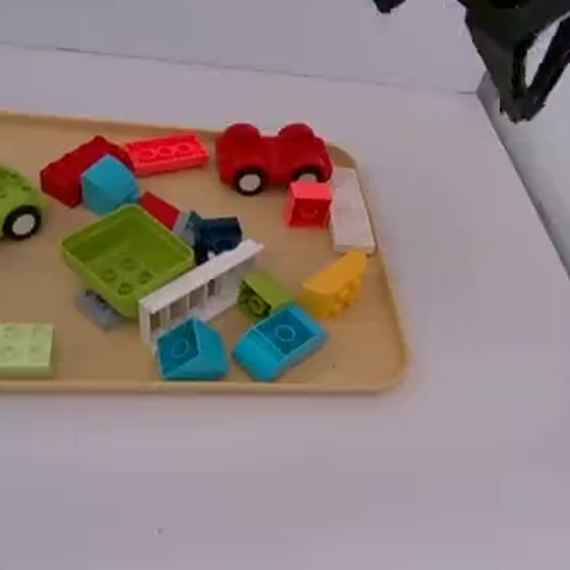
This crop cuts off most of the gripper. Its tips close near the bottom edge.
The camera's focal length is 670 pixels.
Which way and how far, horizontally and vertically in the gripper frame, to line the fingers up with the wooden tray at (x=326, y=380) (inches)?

right by 0.3; down by 6.5

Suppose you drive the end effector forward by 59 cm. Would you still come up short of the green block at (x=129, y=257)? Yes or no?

no

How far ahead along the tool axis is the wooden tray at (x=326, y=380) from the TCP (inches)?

12.6

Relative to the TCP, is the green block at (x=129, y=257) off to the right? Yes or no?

no

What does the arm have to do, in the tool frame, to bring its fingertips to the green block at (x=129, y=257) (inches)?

left by 4.9; down by 3.5; forward by 14.0

